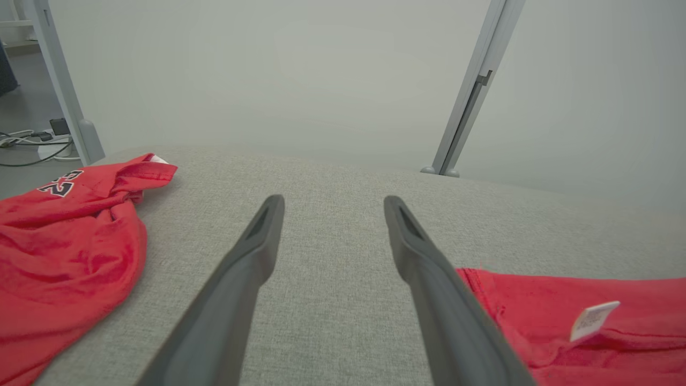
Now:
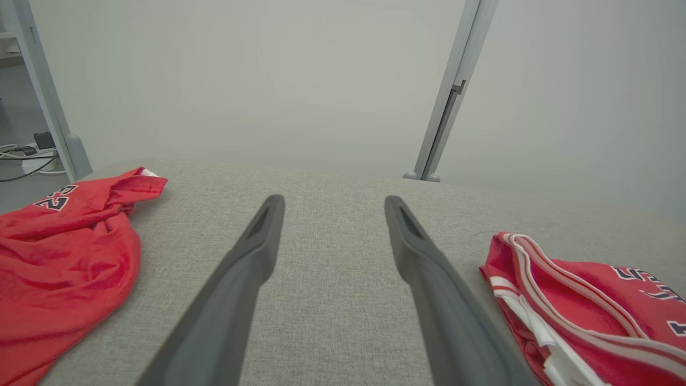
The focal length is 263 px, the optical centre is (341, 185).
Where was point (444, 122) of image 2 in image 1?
[466, 115]
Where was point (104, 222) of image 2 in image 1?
[108, 210]
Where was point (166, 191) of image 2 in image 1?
[176, 179]
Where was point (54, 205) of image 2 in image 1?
[59, 190]
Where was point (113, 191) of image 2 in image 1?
[120, 177]
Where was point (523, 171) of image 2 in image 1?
[548, 169]
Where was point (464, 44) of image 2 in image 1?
[492, 31]
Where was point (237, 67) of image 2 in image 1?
[252, 53]
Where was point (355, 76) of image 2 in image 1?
[374, 64]
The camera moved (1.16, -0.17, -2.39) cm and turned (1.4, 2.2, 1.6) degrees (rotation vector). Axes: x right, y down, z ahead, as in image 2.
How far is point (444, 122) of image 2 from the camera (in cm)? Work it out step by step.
In image 1: (466, 115)
Lens distortion: small
Corrected for the turn = (466, 115) rotated by (-1.4, -2.2, -1.6) degrees = (451, 120)
Shift in x = 451 - 444 = 7 px, too small to triangulate
Depth ≈ 70.5 cm
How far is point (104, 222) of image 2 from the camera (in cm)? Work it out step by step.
In image 1: (108, 210)
Lens distortion: too large to triangulate
Depth ≈ 23.5 cm
